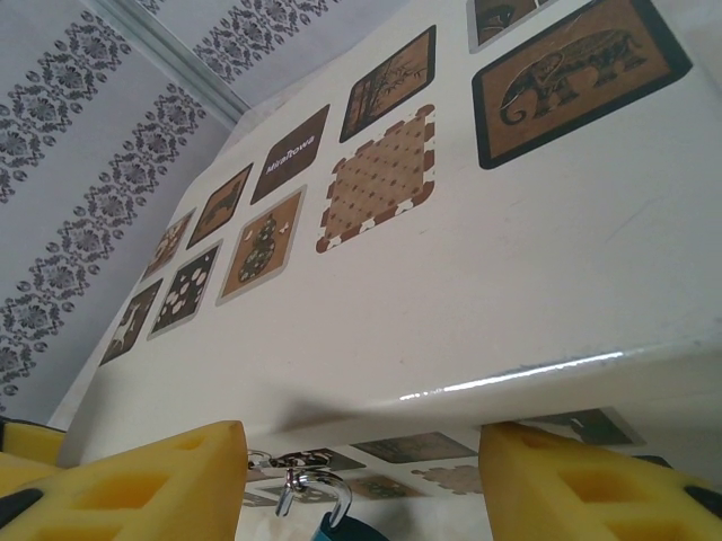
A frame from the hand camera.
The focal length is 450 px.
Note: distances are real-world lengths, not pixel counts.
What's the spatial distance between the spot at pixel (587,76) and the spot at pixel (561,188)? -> 2.9 cm
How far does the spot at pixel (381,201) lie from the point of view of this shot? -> 11.6 cm
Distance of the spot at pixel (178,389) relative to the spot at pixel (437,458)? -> 8.2 cm
